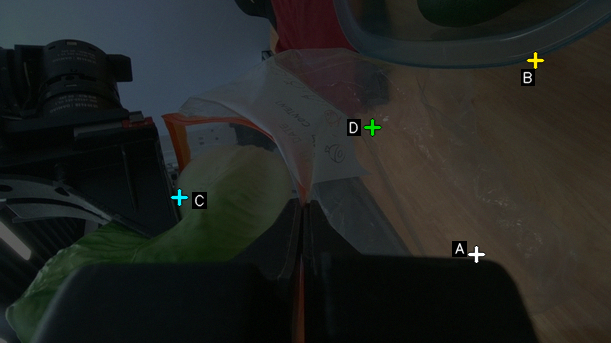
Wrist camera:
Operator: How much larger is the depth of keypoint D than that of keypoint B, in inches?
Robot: 7.2
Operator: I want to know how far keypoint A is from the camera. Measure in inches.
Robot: 11.4
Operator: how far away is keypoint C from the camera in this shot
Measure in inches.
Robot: 8.3
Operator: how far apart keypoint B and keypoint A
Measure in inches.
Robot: 6.9
